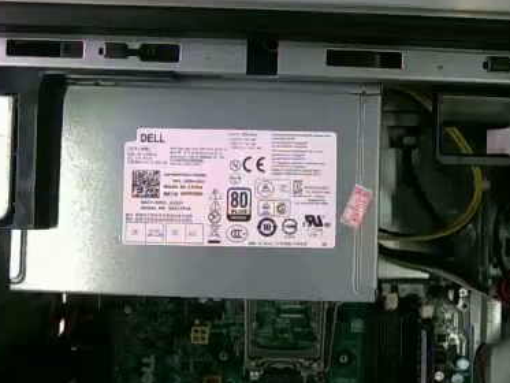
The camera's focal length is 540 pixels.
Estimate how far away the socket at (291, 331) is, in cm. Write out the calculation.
True span ≈ 4.8 cm
Opposite edges: (246, 331), (324, 331)
Apparent span = 324 − 246 = 78 px
Depth = focal length × true span / apparent span = 540 × 4.8 / 78 = 33.2 cm
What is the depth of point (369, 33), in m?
0.185
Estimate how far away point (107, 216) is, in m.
0.197
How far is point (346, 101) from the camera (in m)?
0.200
